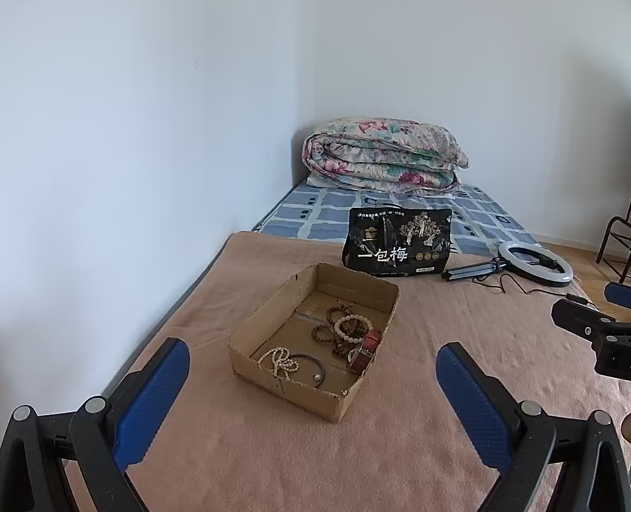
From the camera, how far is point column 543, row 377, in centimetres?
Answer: 35.4
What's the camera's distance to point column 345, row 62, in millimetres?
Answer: 1435
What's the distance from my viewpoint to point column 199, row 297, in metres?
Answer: 0.536
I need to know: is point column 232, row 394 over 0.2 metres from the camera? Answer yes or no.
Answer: yes
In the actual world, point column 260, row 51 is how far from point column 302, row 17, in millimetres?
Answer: 618
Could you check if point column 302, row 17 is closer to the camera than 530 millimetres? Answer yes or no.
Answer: no
